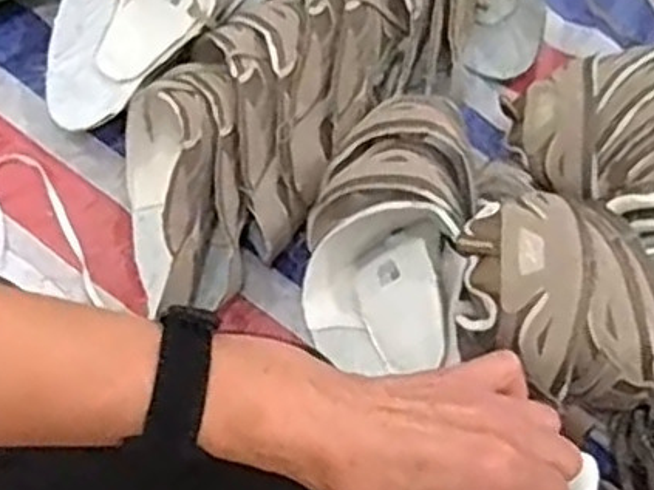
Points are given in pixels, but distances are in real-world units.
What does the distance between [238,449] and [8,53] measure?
789mm

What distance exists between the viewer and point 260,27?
867mm

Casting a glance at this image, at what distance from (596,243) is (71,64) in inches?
22.95

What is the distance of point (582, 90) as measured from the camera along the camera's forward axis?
890 mm

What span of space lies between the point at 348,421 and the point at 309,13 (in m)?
0.578

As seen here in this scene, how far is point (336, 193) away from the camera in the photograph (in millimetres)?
829

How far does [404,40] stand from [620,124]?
227 mm

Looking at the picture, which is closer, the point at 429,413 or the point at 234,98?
the point at 429,413

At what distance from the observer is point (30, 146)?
97.5 centimetres

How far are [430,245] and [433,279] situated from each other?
0.149 feet

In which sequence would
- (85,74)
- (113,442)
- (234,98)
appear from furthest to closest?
1. (85,74)
2. (234,98)
3. (113,442)

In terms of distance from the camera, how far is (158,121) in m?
0.921

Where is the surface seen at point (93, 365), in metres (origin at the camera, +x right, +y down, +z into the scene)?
(-0.090, 0.046, 0.343)

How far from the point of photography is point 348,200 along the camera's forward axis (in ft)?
2.746

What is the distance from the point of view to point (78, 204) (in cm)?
94.8

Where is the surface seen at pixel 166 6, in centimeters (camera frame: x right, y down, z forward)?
(-16.8, -24.6, 95.6)

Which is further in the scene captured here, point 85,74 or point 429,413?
point 85,74

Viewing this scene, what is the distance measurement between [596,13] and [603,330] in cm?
52.8

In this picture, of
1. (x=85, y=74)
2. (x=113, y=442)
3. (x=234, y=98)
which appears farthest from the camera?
(x=85, y=74)

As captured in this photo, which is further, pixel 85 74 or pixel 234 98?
pixel 85 74

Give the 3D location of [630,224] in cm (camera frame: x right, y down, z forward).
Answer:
(23.7, -1.5, 73.2)

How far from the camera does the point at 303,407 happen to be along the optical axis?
0.366 meters

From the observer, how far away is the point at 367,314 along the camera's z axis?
0.833 metres
